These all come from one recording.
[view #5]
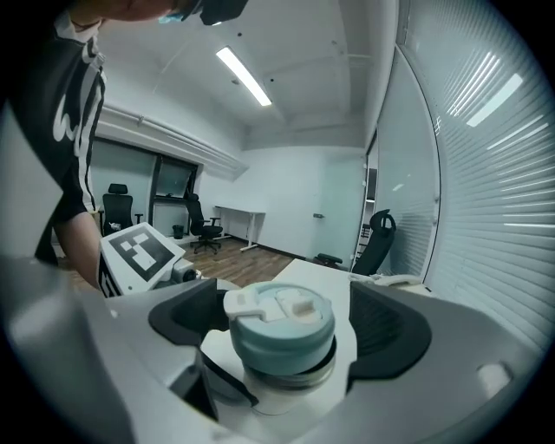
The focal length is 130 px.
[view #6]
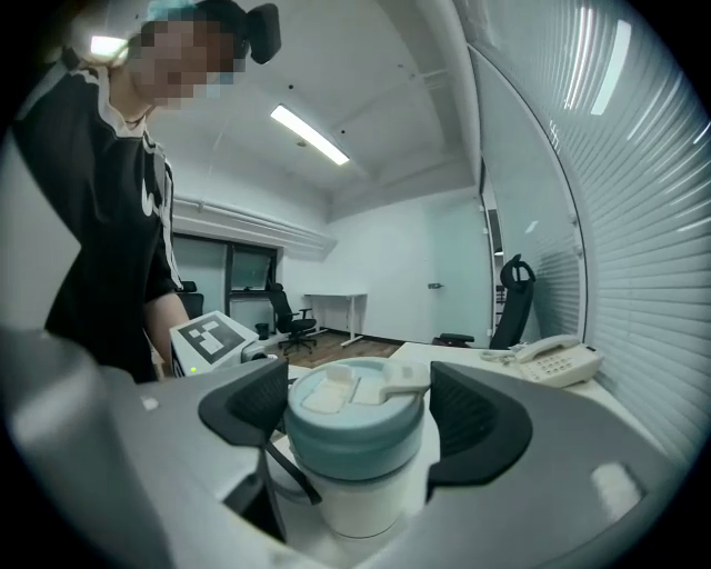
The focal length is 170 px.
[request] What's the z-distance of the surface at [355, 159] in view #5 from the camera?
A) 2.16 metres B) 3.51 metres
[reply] A
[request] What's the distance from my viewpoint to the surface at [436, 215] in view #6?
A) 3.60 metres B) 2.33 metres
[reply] B
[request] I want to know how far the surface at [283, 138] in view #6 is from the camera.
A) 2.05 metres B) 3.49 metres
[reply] A
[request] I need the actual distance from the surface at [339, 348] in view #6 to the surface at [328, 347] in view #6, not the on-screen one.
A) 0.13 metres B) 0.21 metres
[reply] B
